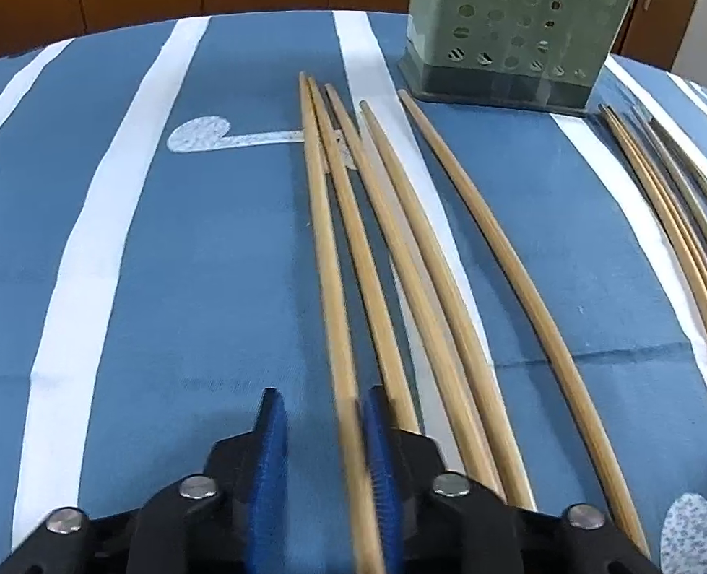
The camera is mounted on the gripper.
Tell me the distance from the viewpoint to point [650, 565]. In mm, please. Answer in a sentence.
Point [650, 565] has a depth from the camera of 51 mm.
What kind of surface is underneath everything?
A blue and white striped tablecloth
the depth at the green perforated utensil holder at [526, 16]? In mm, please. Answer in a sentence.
The camera is separated from the green perforated utensil holder at [526, 16] by 203 mm.
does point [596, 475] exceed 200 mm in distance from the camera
no
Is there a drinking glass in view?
No
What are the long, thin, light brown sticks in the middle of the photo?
Wooden chopsticks
